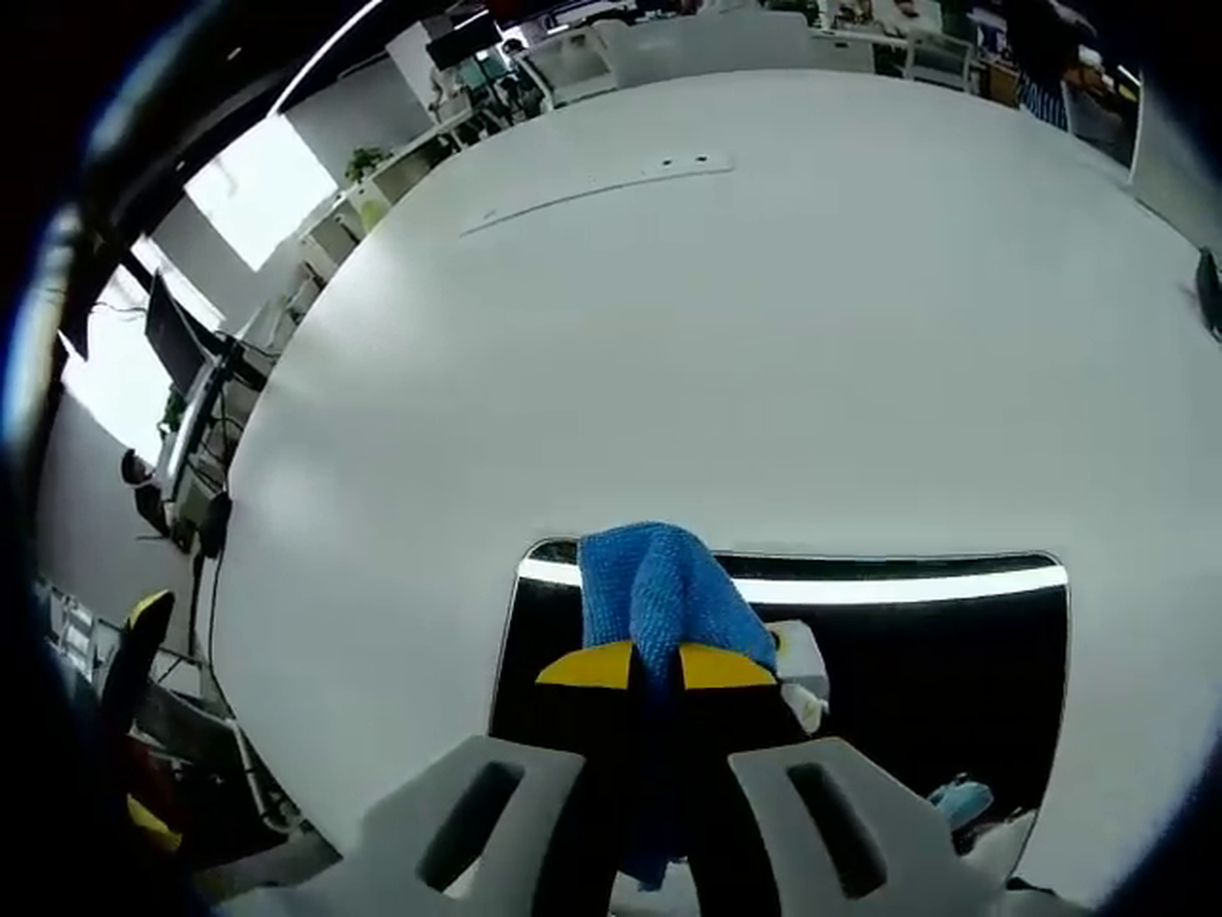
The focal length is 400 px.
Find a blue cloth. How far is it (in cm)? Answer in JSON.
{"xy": [655, 591], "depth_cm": 10.6}
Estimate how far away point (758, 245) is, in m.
0.208
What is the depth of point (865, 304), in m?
0.170
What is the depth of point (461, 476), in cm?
19.4
